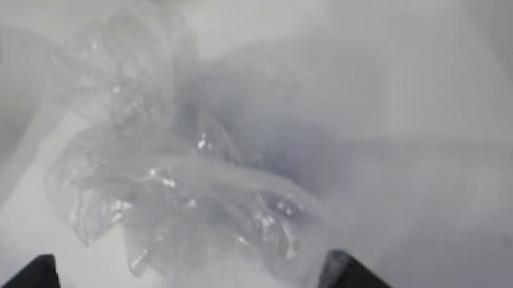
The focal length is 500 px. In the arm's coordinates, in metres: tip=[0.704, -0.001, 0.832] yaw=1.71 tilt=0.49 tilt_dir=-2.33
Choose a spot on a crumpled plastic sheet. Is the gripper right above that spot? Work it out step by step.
Crumpled plastic sheet: at (169, 201)
Spot straight below the gripper: (218, 238)
Offset right in the image ≈ -0.017 m
Offset up in the image ≈ 0.011 m
Image right, in the arm's axes = (cos(yaw), sin(yaw)) = (cos(1.71), sin(1.71)) = (-0.139, 0.990)
Image up, in the arm's axes = (-sin(yaw), cos(yaw)) = (-0.990, -0.139)
Move = offset right * image right + offset up * image up = -0.017 * (-0.139, 0.990) + 0.011 * (-0.990, -0.139) = (-0.009, -0.018) m
New position = tip + move = (0.704, -0.001) + (-0.009, -0.018) = (0.695, -0.019) m
Length of the move = sqrt((-0.009)^2 + (-0.018)^2) = 0.02012 m
Lined up (within 0.02 m)? 0.02012 >= 0.02, so no
